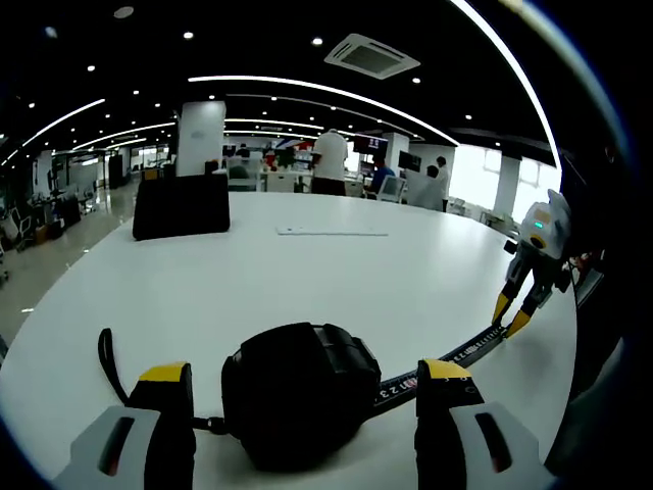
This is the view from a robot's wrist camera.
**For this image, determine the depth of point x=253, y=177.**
It's about 110.5 inches away.

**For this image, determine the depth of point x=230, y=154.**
It's about 203.7 inches away.

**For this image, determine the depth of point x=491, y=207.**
It's about 157.5 inches away.

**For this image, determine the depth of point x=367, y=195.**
It's about 129.8 inches away.

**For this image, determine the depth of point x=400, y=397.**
It's about 5.5 inches away.

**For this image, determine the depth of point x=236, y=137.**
It's about 205.0 inches away.

